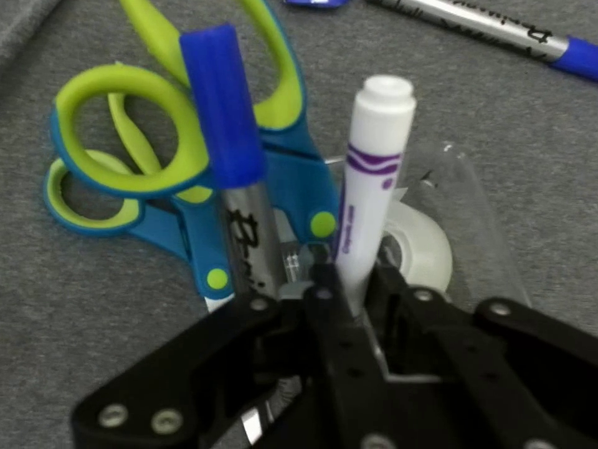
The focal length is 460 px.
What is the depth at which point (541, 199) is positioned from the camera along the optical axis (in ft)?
0.883

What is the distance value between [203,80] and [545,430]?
4.28 inches

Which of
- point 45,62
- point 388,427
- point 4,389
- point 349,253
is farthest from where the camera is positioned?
point 45,62

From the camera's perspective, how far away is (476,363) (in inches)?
3.72

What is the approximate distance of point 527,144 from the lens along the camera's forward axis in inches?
10.71

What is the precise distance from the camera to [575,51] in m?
0.270

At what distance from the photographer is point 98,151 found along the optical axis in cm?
21.7

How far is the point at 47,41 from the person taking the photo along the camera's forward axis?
226mm

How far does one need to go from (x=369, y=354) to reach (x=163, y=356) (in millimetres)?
44

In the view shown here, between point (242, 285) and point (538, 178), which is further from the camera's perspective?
point (538, 178)

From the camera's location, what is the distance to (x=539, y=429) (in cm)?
7.5

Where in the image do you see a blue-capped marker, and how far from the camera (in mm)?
(225, 105), 127 mm

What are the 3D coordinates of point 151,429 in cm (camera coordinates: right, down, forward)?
(-2.7, 3.7, 8.1)

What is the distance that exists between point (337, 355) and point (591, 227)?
0.241m

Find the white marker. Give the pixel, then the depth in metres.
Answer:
(375, 168), 0.118 metres

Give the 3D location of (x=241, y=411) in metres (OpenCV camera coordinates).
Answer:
(-0.015, 0.047, 0.114)

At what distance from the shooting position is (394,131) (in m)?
0.111

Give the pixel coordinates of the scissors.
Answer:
(302,188)

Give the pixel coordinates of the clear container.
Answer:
(483, 231)

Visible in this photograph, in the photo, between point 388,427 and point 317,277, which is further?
point 317,277

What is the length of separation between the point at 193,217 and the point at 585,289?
220 mm
